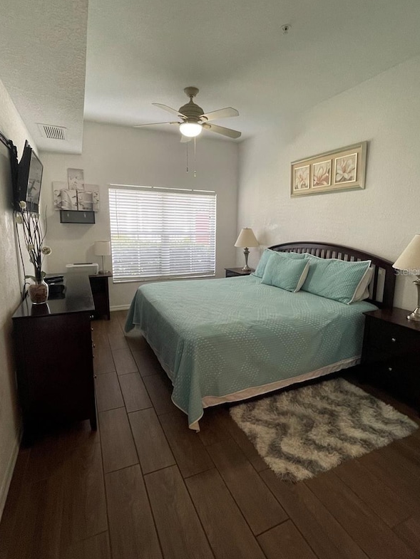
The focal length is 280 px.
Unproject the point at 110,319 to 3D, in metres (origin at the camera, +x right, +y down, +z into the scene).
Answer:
(-1.49, 0.59, 4.20)

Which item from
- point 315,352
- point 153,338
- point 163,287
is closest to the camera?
point 315,352

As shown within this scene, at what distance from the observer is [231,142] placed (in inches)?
192

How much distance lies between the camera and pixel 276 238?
427 centimetres

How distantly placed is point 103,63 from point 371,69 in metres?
2.50

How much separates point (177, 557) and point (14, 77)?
285 cm

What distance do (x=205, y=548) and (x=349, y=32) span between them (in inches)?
132

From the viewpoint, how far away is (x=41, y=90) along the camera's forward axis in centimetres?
206

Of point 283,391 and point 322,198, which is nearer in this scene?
point 283,391

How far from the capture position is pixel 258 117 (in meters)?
3.72

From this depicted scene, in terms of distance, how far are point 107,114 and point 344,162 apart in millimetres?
3079

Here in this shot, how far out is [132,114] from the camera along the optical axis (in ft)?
12.0

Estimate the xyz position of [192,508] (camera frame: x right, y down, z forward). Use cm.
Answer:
(-9, 115, 144)

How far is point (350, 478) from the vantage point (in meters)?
1.60

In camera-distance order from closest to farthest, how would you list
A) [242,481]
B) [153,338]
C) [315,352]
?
1. [242,481]
2. [315,352]
3. [153,338]

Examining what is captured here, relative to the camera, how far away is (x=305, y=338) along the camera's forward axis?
2.30 metres

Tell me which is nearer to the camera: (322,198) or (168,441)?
(168,441)

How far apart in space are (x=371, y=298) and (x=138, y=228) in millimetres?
3469

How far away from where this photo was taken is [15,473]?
64.1 inches

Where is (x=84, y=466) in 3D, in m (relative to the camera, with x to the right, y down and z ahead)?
(-0.73, 1.09, 1.68)

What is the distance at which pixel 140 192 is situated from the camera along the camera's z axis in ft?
14.7

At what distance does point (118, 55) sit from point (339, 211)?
8.88 feet

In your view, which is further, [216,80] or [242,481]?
[216,80]
